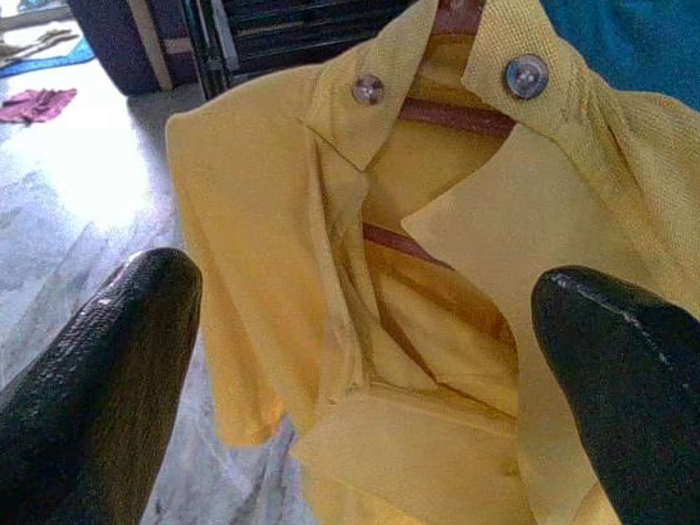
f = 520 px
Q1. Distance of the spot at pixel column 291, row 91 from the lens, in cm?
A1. Approx. 19.9 cm

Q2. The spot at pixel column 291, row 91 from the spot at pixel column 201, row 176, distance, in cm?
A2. Approx. 7.8 cm

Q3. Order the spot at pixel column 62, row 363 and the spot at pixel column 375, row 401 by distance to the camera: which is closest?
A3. The spot at pixel column 62, row 363

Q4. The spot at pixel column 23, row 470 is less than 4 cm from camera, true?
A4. No

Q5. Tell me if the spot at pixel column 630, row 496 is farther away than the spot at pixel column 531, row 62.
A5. No

